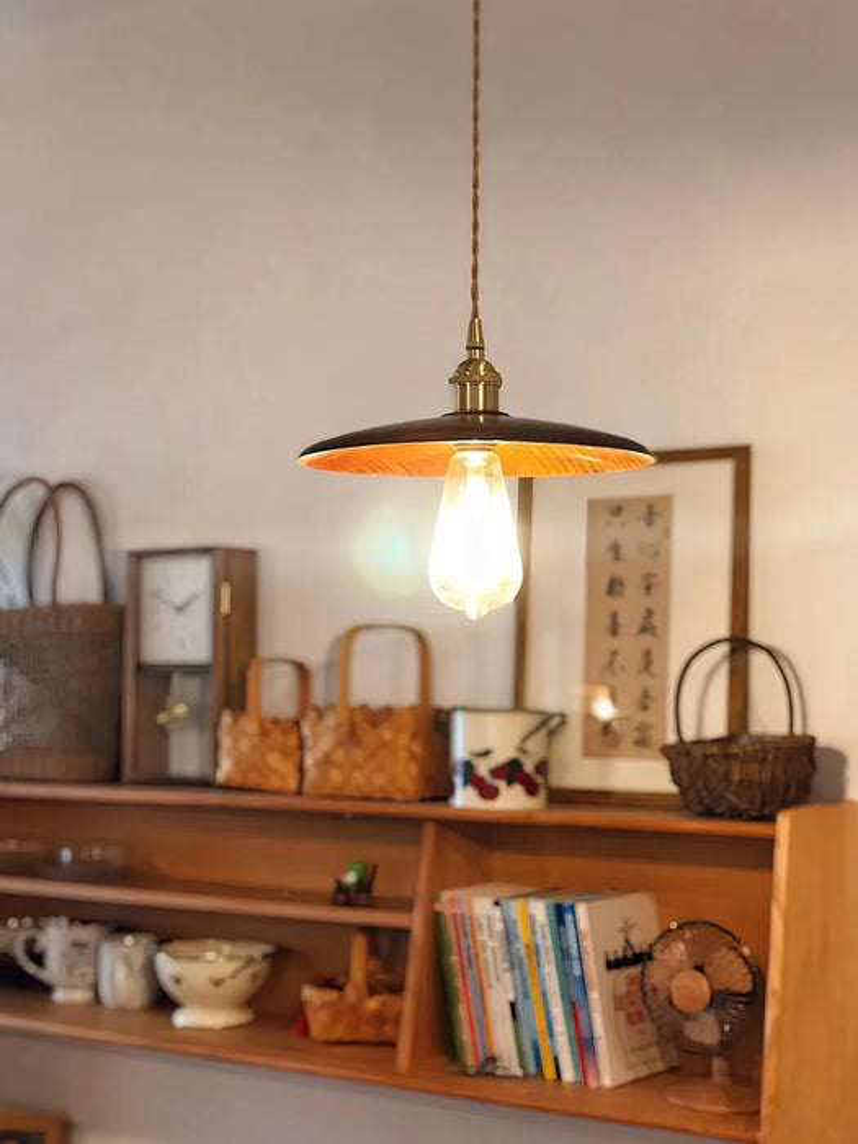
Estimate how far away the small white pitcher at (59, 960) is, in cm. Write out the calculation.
Edges: (14, 938), (105, 938)
Real span ≈ 15.4 cm
Apparent span = 105 - 14 = 91 px
Focal length ≈ 1640 px
Distance = focal length * real span / apparent span = 1640 * 15.4 / 91 = 277.5 cm
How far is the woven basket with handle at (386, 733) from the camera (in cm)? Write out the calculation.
Edges: (375, 624), (375, 800)
Real span ≈ 27.2 cm
Apparent span = 800 - 624 = 176 px
Distance = focal length * real span / apparent span = 1640 * 27.2 / 176 = 253.5 cm
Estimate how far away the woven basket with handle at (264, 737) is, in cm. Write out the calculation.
Edges: (271, 657), (256, 792)
Real span ≈ 21.7 cm
Apparent span = sqrt((271 - 256)^2 + (792 - 657)^2) = 136 px
Distance = focal length * real span / apparent span = 1640 * 21.7 / 136 = 261.7 cm
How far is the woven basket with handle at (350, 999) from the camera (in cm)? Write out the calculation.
Edges: (358, 930), (357, 1044)
Real span ≈ 17.3 cm
Apparent span = sqrt((358 - 357)^2 + (1044 - 930)^2) = 114 px
Distance = focal length * real span / apparent span = 1640 * 17.3 / 114 = 248.9 cm
